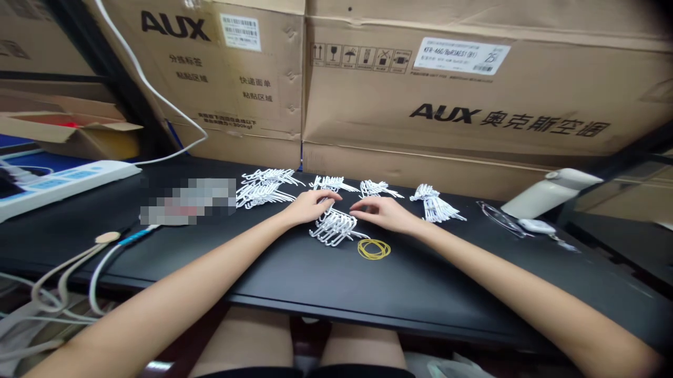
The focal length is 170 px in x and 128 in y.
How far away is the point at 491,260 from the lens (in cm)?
21.9

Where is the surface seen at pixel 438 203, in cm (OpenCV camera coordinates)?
(23.1, 4.1, 37.2)

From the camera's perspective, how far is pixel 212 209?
0.352m

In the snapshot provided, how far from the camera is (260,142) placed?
457 millimetres

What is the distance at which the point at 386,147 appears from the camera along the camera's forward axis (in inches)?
16.98

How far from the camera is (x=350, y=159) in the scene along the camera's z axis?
47.0 centimetres

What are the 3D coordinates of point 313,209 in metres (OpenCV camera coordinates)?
(-0.038, 0.044, 0.284)

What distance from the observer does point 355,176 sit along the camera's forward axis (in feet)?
1.666

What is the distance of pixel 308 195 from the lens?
30.6 centimetres

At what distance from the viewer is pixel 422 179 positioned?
19.40 inches

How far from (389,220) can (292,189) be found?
0.841 feet

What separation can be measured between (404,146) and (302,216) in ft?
1.137

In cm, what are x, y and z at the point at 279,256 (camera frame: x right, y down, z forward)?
(-8.6, 13.5, 25.2)

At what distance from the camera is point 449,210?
36.9 centimetres
